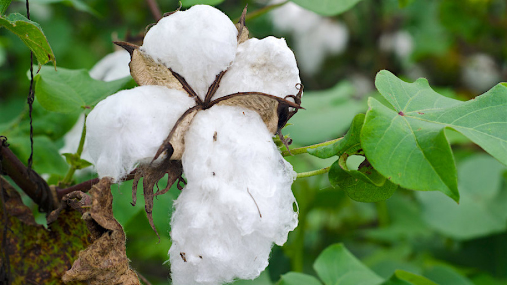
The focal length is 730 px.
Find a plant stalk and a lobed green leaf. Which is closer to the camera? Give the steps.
Plant stalk: at (306, 148), depth ≈ 27.1 cm
Lobed green leaf: at (72, 89), depth ≈ 33.7 cm
Depths: 27.1 < 33.7
Closer: plant stalk
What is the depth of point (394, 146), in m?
0.26
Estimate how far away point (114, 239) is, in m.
0.26
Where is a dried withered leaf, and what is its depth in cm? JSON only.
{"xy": [152, 181], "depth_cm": 25.4}
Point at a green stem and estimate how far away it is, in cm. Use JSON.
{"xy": [79, 156], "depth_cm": 31.8}
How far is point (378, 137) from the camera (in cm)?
25.4
